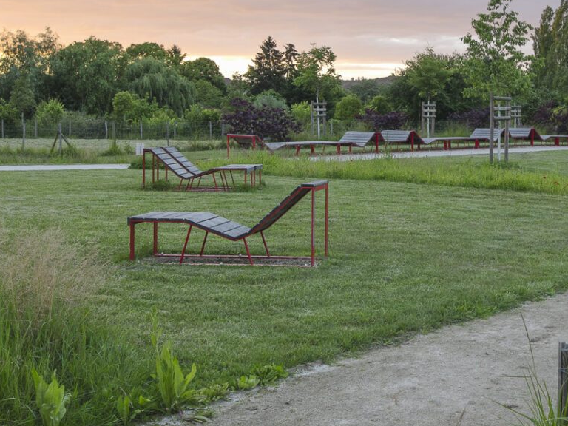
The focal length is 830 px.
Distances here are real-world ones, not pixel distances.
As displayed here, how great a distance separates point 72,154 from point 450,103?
26.5 m

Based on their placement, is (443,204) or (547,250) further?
(443,204)

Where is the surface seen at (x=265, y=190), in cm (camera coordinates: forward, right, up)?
(1508, -29, 41)

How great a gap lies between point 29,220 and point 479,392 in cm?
761

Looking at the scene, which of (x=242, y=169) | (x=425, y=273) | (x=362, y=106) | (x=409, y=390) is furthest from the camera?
(x=362, y=106)

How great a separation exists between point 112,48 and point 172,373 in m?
64.6

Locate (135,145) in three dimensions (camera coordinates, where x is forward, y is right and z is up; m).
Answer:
(30.73, -5.11, 2.44)

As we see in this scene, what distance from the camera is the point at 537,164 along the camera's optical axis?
811 inches

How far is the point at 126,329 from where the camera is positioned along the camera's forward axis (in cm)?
509

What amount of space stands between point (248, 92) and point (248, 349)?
6334 cm

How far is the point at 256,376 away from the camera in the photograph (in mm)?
4524

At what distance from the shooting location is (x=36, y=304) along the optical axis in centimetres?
467

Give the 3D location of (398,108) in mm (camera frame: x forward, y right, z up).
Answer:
(46852, 6519, 5988)

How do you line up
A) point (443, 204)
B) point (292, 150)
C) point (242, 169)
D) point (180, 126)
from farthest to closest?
point (180, 126), point (292, 150), point (242, 169), point (443, 204)

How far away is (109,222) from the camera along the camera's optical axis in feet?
34.6

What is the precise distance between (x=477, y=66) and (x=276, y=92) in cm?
4337

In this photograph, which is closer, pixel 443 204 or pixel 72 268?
pixel 72 268

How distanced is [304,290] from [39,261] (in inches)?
86.8

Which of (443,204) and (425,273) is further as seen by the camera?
(443,204)

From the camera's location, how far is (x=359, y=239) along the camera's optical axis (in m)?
9.05

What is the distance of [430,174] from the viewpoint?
16.2 meters

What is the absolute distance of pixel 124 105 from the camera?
150ft

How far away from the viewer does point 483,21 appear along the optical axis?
2348 centimetres
